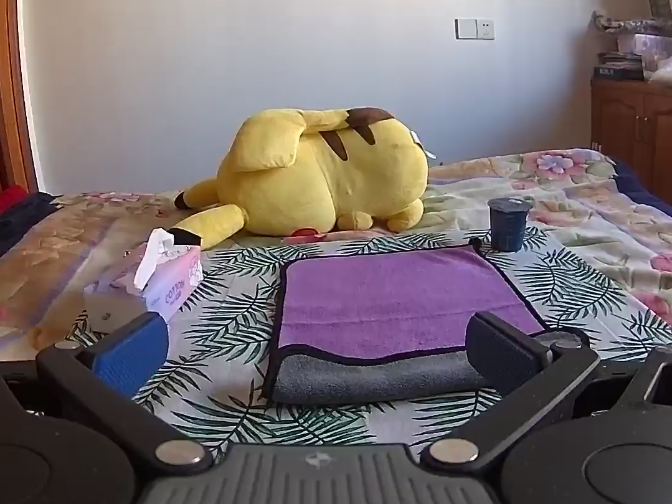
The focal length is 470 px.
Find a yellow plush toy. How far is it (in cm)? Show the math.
Pixel: (322, 176)
Edges: (217, 173), (428, 170)
Span in the image = sqrt((428 - 217)^2 + (173 - 170)^2) = 211 px
Actual span ≈ 37.4 cm
Distance from the camera = focal length * actual span / span in the image = 470 * 37.4 / 211 = 83.3 cm
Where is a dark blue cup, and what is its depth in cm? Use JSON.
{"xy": [507, 224], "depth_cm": 62.3}
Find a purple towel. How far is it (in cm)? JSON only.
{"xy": [391, 301], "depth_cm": 51.9}
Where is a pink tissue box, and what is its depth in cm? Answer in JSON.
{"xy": [157, 279], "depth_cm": 48.6}
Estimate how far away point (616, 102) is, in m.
1.597
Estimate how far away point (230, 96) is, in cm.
174.1
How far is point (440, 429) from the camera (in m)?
0.314
